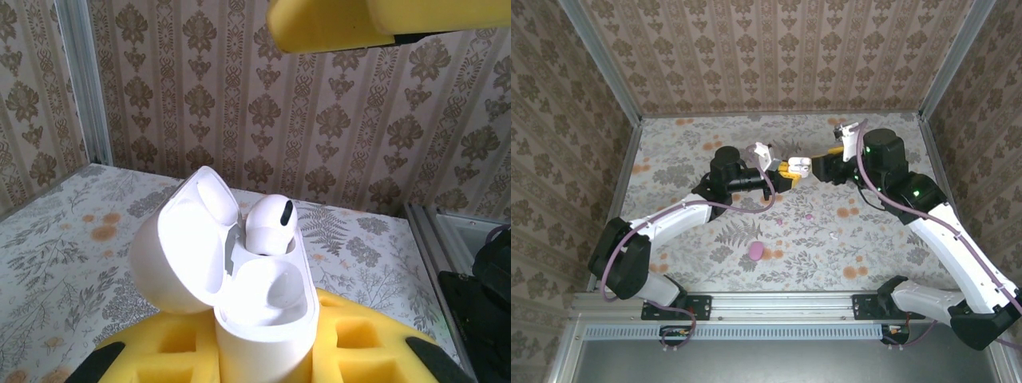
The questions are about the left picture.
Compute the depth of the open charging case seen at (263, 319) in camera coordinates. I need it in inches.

2.5

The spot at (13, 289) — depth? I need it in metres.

0.403

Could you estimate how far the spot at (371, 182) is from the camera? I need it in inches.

26.5

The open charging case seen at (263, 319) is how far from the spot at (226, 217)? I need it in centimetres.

3.5

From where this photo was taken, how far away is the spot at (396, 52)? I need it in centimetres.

54.3

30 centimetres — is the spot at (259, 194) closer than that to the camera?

Nope

